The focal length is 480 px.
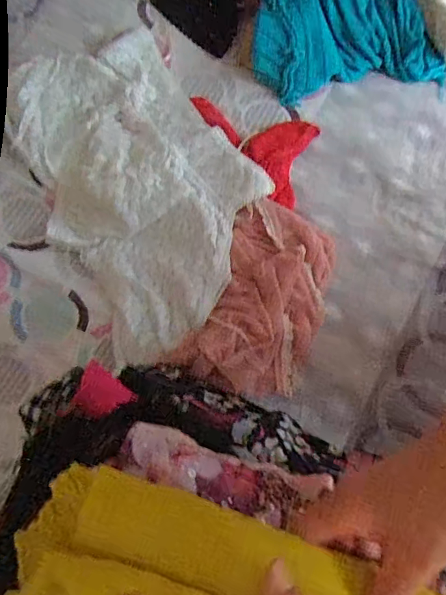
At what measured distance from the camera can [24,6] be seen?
743mm

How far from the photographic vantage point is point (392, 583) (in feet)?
0.893

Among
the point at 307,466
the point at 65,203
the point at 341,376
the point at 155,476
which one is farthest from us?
the point at 65,203

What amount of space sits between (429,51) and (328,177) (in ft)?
0.739

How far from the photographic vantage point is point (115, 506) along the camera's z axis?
29.5cm

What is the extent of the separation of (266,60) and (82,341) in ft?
1.511

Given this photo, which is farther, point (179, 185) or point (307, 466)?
point (179, 185)

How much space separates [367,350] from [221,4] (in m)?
0.524

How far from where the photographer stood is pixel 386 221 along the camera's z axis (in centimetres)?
62.2

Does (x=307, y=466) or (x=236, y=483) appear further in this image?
(x=307, y=466)

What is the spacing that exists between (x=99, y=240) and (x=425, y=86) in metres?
0.498

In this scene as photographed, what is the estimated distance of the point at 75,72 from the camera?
0.679 m

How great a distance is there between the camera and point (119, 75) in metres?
0.685

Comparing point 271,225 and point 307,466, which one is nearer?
point 307,466

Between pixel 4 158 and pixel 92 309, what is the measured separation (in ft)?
0.845

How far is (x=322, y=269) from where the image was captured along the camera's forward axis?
602 mm

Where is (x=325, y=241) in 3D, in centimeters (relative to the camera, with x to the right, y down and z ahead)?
(13.1, -7.2, 60.9)

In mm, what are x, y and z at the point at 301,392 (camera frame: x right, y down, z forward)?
(94, 113, 571)

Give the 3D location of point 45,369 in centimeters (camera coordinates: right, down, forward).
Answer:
(-22.2, 9.0, 60.2)

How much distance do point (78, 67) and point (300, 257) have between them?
418 millimetres

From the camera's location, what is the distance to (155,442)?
1.113 feet

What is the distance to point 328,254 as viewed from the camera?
604 millimetres

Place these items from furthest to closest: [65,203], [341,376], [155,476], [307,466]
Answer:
[65,203], [341,376], [307,466], [155,476]
